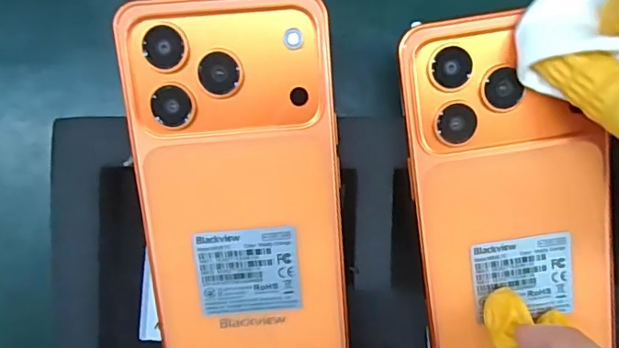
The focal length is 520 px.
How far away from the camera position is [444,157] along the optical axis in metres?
0.198

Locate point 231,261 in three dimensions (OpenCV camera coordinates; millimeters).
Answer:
(-31, 35, 207)

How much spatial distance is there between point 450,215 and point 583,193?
5.2cm

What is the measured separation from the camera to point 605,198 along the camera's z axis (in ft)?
0.663

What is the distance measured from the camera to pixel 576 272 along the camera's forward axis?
0.208m

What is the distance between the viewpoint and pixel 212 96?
0.193 meters

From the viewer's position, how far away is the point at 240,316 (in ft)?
0.697

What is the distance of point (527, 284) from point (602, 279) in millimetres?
32

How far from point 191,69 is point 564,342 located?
15.9cm

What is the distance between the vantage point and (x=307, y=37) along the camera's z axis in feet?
0.623

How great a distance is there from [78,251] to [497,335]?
167 mm

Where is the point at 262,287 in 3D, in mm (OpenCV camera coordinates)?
(-19, 46, 210)

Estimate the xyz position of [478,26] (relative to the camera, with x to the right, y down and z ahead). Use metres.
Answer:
(0.061, -0.053, 0.190)

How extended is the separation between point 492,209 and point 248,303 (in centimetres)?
10.5

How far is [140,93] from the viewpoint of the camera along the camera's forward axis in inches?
7.62

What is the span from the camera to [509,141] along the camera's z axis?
19.6 cm

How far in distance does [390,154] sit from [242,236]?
6.7cm

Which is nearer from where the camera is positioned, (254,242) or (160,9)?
(160,9)

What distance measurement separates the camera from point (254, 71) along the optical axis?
0.629ft

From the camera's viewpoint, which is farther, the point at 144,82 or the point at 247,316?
the point at 247,316

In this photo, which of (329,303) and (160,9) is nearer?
(160,9)
